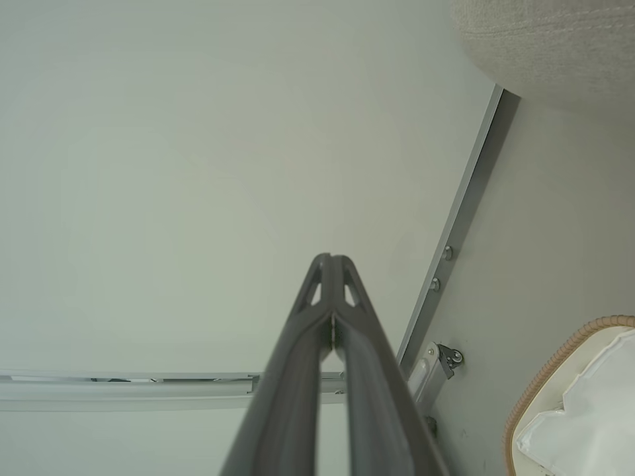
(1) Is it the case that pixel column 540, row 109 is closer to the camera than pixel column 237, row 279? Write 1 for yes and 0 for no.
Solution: 1
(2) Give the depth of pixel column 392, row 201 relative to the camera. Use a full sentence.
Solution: The distance from the camera to pixel column 392, row 201 is 27.3 in.
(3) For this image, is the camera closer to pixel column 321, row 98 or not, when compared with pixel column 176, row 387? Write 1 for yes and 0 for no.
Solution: 1
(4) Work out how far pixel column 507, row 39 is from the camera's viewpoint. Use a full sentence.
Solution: Looking through the camera, pixel column 507, row 39 is about 9.5 in away.
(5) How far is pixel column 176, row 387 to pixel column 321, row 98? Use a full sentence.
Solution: A straight line from pixel column 176, row 387 to pixel column 321, row 98 would be 30.0 in long.
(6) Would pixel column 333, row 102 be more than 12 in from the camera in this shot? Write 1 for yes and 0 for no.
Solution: 1
